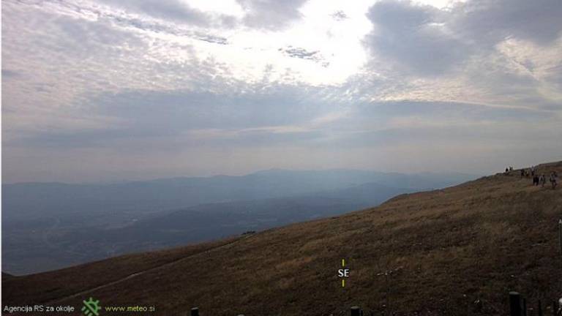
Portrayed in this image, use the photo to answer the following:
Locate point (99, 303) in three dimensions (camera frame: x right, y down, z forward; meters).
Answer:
(-17.00, 13.63, 35.81)

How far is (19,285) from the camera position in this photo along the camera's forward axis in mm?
51812

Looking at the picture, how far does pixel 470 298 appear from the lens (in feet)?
63.0

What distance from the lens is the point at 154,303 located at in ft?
105

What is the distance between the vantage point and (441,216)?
3906cm

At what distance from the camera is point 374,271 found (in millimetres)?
26531

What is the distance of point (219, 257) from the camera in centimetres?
4666

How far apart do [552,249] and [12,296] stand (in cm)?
5564

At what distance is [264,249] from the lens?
44.1 m

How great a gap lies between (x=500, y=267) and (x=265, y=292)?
15254 mm

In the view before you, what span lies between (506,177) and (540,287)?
2368 inches

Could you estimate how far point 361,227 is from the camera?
44969mm

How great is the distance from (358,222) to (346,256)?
694 inches

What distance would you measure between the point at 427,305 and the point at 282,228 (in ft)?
146

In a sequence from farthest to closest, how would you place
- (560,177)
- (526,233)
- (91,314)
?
(560,177), (91,314), (526,233)

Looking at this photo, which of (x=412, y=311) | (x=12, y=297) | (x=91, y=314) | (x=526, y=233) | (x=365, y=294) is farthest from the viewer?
(x=12, y=297)

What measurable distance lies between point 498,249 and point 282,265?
667 inches

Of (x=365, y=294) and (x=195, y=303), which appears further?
(x=195, y=303)

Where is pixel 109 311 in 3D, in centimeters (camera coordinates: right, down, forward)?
(-1453, 1304, 3231)

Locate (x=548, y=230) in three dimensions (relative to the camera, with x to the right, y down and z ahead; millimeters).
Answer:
(19044, 5132, 27172)

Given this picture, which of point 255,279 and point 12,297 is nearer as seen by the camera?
point 255,279

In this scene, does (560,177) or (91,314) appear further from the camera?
(560,177)

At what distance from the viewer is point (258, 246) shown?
157 ft
